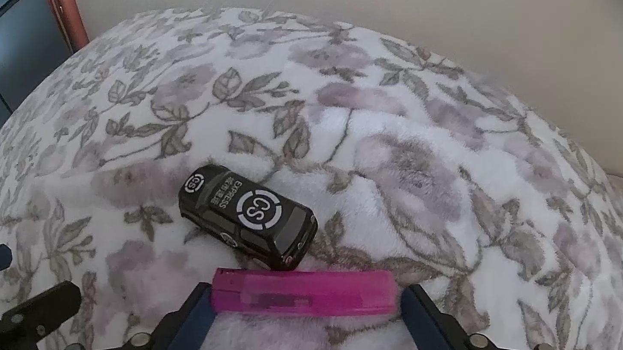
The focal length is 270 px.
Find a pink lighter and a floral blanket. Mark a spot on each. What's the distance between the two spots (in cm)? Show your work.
Pink lighter: at (302, 292), depth ≈ 10.6 cm
Floral blanket: at (452, 176), depth ≈ 14.2 cm
Difference in the image plane ≈ 10.6 cm
Depth difference = 14.2 - 10.6 = 3.6 cm
Straight-line distance = √(difference in the image plane² + depth difference²) = √(10.6² + 3.6²) = 11.2 cm
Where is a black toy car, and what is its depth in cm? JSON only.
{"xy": [248, 215], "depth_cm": 10.6}
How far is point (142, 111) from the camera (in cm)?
18.7
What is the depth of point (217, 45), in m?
0.239
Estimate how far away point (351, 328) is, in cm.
10.8
